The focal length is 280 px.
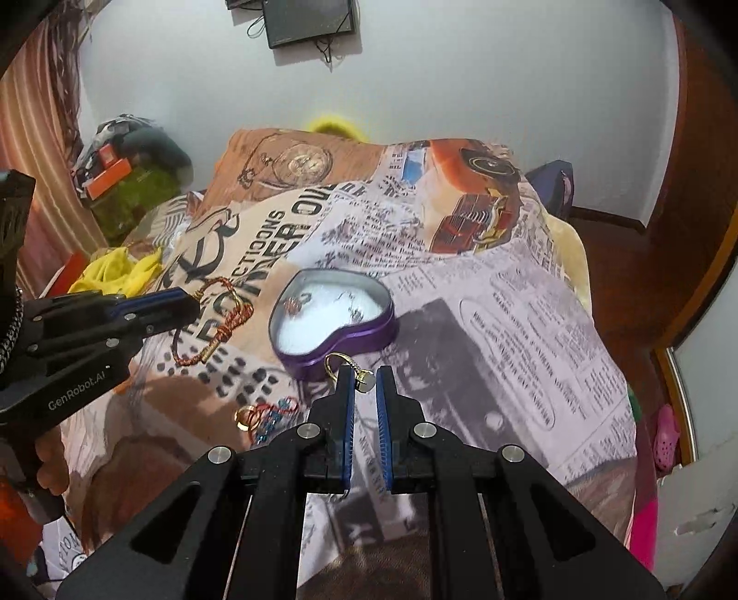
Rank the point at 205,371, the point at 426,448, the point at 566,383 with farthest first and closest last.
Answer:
the point at 205,371 > the point at 566,383 > the point at 426,448

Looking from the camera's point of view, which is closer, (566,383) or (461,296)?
(566,383)

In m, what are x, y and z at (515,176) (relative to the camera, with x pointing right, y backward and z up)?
(0.343, -0.512, 0.282)

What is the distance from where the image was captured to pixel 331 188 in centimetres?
39.2

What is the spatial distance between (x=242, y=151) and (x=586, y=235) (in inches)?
68.43

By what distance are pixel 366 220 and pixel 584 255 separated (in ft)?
1.215

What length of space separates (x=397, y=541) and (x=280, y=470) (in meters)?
0.113

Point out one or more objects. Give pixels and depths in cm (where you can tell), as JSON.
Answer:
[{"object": "blanket", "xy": [508, 323], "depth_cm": 21.8}, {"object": "gold ring", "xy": [342, 363]}, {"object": "purple heart-shaped tin", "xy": [337, 319], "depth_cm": 22.3}]

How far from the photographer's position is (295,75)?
99.9 cm

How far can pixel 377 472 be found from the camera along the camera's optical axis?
5.90 inches

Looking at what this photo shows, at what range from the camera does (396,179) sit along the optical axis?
56.4 centimetres

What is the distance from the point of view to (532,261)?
297 millimetres

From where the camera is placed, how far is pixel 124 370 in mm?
82

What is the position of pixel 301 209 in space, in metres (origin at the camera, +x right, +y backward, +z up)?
(-0.076, -0.361, 0.127)

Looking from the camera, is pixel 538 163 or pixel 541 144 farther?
pixel 538 163

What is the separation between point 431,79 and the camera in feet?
3.134

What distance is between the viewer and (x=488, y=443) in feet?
0.493

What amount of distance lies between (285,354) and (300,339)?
0.058ft
